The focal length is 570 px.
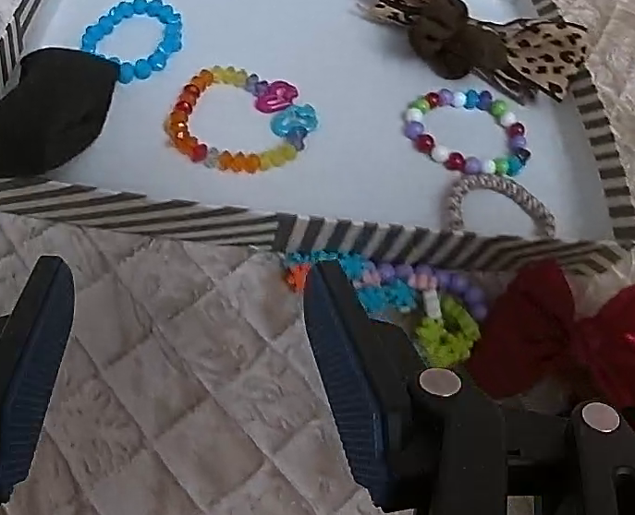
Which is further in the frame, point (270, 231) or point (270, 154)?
point (270, 154)

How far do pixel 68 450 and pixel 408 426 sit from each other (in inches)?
6.37

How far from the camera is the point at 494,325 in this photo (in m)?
0.243

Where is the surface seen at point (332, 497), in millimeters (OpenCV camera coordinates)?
(10, 93, 209)

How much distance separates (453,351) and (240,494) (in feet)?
0.332

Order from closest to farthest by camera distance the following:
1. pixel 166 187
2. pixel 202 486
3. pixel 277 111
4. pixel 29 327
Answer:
pixel 29 327, pixel 202 486, pixel 166 187, pixel 277 111

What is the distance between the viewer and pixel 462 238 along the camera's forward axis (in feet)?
0.776

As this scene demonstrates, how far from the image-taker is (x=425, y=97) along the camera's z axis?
308 millimetres

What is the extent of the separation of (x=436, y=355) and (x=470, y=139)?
13.2 cm

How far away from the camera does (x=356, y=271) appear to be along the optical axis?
244mm

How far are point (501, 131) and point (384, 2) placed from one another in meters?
0.109

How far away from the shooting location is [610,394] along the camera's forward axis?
0.753ft

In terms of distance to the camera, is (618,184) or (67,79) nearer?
(67,79)

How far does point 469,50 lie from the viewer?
0.299 metres

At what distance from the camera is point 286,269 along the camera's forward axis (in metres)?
0.252

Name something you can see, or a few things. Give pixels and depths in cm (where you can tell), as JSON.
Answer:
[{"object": "blue faceted bead bracelet", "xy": [133, 41]}, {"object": "rainbow bead bracelet", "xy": [240, 125]}, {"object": "leopard-print fabric bow", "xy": [460, 28], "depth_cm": 29.9}]

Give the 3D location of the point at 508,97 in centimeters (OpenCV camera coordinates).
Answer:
(12.1, -9.1, 32.9)

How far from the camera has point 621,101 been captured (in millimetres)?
359
